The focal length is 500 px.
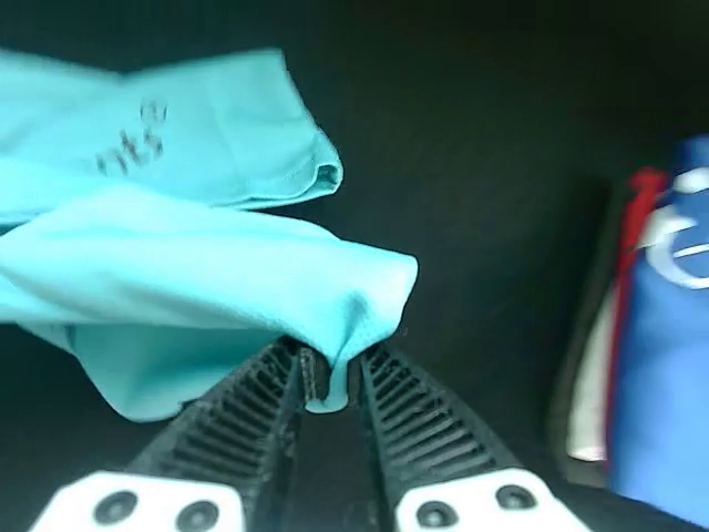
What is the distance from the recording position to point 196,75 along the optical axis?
0.255 meters

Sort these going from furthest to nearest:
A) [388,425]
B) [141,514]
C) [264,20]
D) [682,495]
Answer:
[264,20] → [682,495] → [388,425] → [141,514]

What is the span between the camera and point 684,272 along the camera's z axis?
0.677 ft

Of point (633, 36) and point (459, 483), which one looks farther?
point (633, 36)

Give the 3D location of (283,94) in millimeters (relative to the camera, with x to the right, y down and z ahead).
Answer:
(-34, -84, 260)

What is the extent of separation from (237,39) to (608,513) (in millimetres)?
315

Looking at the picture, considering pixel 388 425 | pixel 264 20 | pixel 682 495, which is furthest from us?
pixel 264 20

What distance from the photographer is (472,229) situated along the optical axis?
26.8cm

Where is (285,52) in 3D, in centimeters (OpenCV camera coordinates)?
(-3.3, -10.7, 26.2)

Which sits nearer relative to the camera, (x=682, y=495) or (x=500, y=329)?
(x=682, y=495)

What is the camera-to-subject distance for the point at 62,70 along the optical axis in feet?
0.825

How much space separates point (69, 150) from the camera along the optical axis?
0.772 feet

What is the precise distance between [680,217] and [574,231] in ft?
0.197

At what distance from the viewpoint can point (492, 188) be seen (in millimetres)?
269

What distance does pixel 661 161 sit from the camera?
0.278 metres

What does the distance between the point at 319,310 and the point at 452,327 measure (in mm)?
154

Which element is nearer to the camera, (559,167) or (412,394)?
(412,394)

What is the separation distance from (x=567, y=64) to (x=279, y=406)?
0.257m

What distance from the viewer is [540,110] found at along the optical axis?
0.896ft

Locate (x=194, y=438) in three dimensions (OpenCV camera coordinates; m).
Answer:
(-0.028, 0.032, 0.091)

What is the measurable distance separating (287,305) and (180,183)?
0.137 meters

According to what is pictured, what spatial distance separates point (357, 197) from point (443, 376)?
0.104 meters

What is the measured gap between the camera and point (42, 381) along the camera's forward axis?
249 mm
